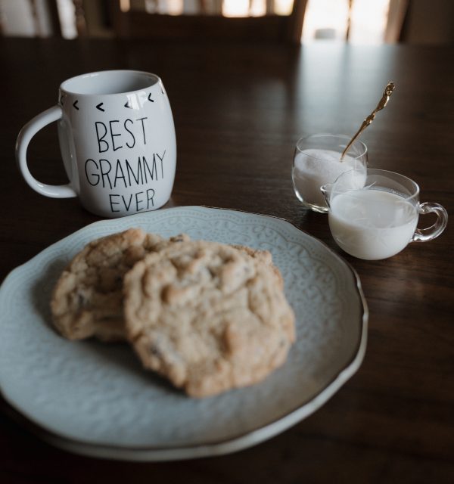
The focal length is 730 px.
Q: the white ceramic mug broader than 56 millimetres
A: yes
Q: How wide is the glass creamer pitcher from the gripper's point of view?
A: 67 millimetres
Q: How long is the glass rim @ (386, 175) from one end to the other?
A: 64 millimetres
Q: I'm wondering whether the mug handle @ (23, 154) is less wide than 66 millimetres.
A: yes
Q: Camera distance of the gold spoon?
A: 583 millimetres
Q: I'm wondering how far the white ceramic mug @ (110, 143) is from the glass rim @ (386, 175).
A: 218 millimetres
